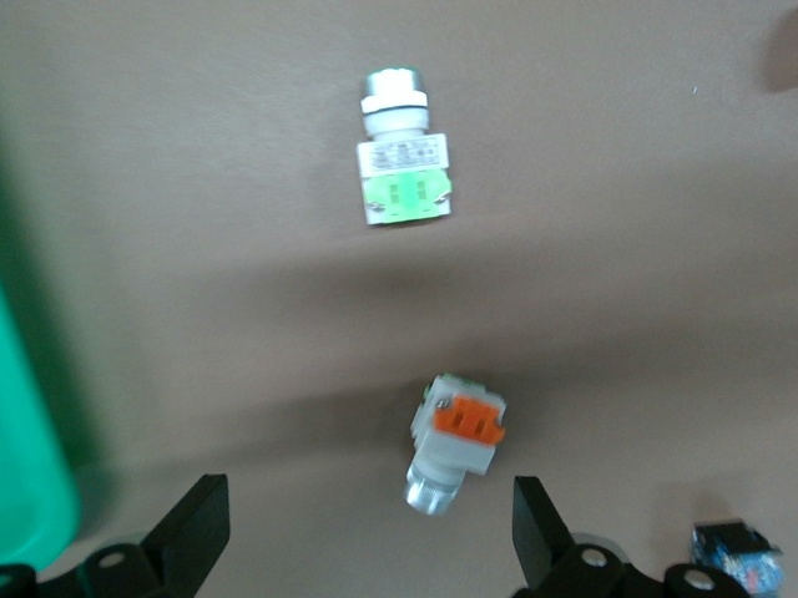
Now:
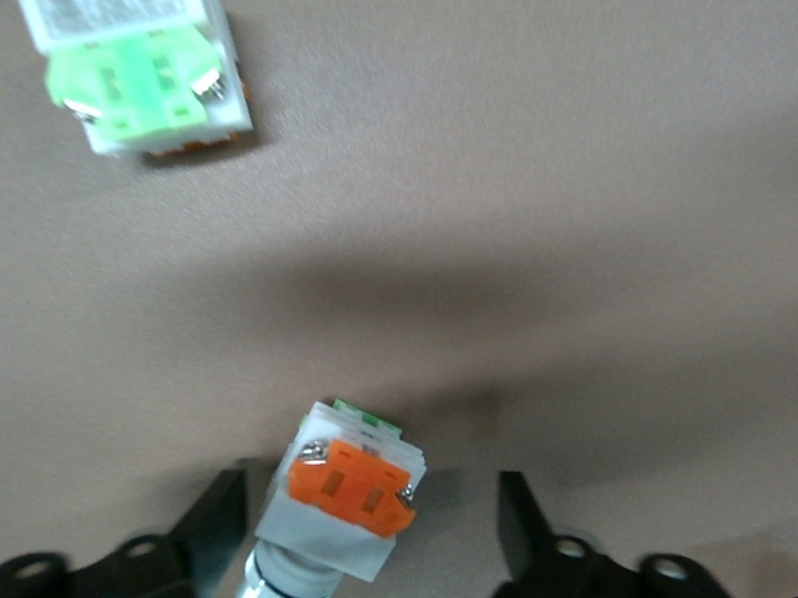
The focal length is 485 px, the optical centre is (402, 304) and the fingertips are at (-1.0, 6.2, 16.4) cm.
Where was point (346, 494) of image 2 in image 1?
[465, 425]
